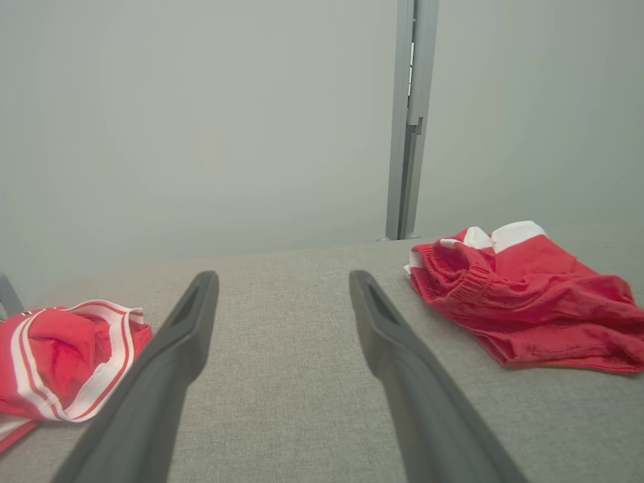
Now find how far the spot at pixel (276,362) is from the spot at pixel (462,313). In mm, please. 152
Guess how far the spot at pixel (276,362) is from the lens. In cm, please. 26.4
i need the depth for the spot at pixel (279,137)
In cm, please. 66.2
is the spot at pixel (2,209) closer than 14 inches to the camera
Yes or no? no
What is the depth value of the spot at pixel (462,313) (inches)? 10.9
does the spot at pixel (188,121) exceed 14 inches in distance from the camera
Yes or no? yes
